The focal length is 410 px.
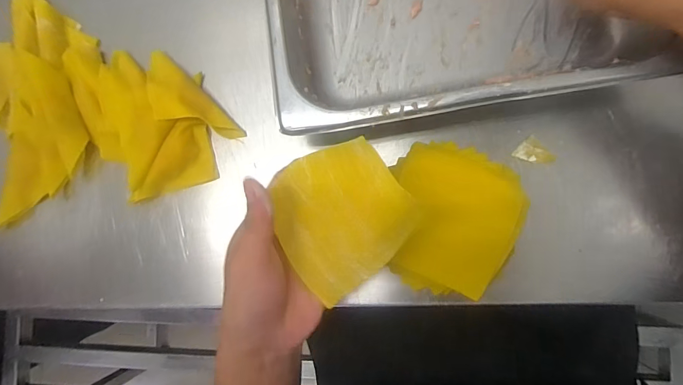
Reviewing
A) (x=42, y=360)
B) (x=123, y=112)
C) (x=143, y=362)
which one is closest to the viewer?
(x=123, y=112)

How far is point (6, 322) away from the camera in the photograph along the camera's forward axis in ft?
2.323

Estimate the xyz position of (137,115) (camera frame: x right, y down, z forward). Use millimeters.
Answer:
(-193, -73, 382)

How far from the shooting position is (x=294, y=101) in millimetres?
322

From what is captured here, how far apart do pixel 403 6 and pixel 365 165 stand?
0.665ft

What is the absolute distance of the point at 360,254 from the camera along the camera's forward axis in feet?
0.885

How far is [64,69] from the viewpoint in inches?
15.83

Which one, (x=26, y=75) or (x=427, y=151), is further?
(x=26, y=75)

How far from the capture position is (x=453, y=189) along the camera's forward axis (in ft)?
1.097

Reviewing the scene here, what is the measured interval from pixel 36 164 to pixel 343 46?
320mm

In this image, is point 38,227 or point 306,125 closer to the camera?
point 306,125

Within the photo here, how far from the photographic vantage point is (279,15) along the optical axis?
13.15 inches

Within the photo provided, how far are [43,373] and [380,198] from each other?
1067mm

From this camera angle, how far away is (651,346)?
0.622 meters

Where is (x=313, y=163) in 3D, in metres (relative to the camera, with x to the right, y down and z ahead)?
(-0.019, -0.020, 0.276)

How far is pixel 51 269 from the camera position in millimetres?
401

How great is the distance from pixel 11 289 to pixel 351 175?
1.238ft

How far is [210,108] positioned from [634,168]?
1.250 ft

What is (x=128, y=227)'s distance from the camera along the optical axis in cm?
39.6

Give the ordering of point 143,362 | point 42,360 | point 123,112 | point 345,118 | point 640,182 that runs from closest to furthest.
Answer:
point 345,118, point 640,182, point 123,112, point 42,360, point 143,362

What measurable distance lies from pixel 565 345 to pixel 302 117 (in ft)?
1.342

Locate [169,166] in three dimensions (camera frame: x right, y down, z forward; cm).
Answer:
(-16.3, -2.5, 38.5)

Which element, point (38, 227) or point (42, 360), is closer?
point (38, 227)
